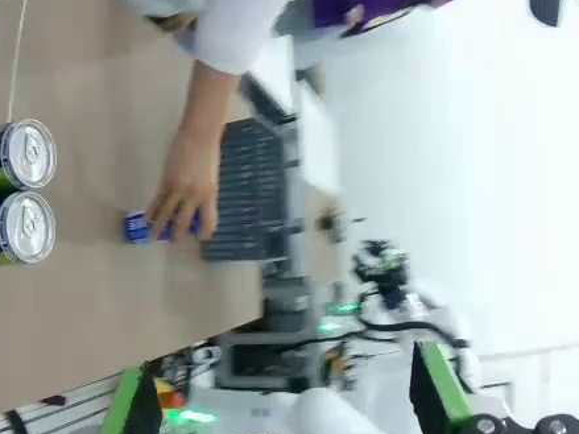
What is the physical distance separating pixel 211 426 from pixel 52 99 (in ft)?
2.618

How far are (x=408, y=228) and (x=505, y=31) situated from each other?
2.116 m

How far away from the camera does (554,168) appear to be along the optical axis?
3.859 m

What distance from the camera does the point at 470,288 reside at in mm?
4079

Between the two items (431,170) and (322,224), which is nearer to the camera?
(322,224)

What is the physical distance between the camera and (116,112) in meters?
0.690

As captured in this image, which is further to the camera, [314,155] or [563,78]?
[563,78]

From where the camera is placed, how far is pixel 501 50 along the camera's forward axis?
4.008 metres

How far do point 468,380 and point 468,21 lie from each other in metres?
3.989

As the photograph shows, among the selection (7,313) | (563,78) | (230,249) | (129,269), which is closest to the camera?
(7,313)

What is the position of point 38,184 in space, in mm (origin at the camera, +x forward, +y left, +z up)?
(337, 194, 26)

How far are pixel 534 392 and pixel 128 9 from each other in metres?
4.502

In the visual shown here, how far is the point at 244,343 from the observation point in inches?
110.90

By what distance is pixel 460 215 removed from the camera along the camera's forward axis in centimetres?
412.0

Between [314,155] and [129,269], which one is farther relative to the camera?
[314,155]

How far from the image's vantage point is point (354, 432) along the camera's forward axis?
36.52 inches

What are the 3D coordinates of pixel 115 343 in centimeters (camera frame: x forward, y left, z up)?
(65.1, 25.2, -18.5)

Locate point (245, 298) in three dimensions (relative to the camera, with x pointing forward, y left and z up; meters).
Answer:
(1.182, 0.108, -0.204)

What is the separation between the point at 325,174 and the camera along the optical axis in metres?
3.140

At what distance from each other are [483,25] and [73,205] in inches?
175.38

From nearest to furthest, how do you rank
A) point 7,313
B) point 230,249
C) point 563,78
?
point 7,313
point 230,249
point 563,78

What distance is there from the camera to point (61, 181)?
22.18 inches

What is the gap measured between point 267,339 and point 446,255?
212.6 cm
